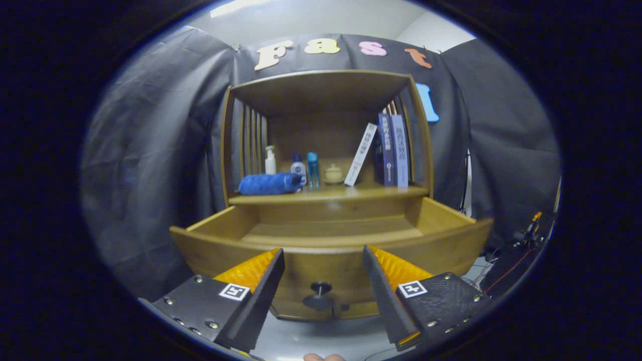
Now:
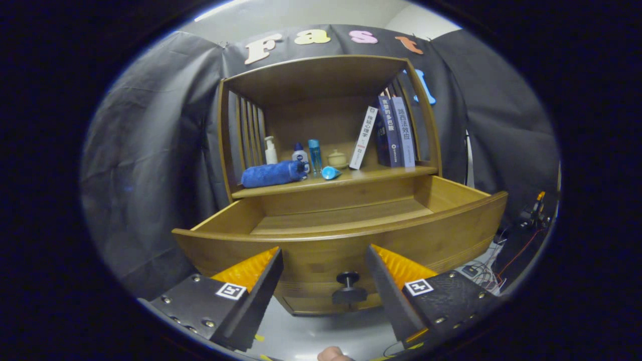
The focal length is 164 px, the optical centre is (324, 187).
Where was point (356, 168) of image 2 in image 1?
[350, 185]
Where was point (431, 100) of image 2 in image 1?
[433, 118]
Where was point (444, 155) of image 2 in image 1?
[438, 176]
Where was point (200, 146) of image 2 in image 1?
[204, 148]
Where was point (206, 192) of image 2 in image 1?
[206, 193]
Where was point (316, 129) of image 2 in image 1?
[316, 142]
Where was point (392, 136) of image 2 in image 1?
[388, 155]
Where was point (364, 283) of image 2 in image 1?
[334, 295]
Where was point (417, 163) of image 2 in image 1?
[410, 184]
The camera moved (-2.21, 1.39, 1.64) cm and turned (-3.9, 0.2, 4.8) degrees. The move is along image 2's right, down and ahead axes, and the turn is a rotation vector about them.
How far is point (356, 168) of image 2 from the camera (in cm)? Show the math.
Same point in image 1: (350, 185)
Lens distortion: small
With the camera's turn undone = (350, 185) rotated by (3.9, -0.2, -4.8) degrees = (349, 172)
Parallax in x = 349 - 356 = -7 px, too small to triangulate
Depth ≈ 53.9 cm
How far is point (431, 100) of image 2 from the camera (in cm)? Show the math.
Same point in image 1: (433, 118)
Lens distortion: too large to triangulate
Depth ≈ 65.6 cm
